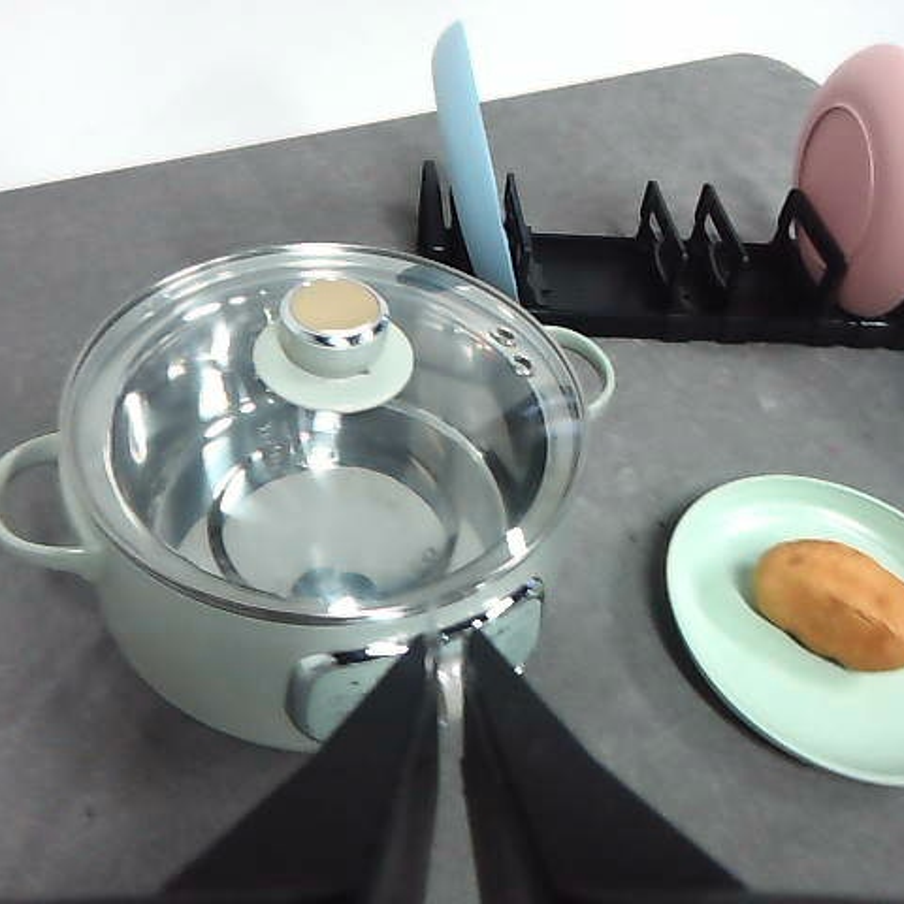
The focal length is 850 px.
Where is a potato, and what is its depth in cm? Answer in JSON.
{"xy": [823, 592], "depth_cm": 47.9}
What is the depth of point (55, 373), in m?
0.595
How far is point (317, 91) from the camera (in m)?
0.833
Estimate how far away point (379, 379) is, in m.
0.372
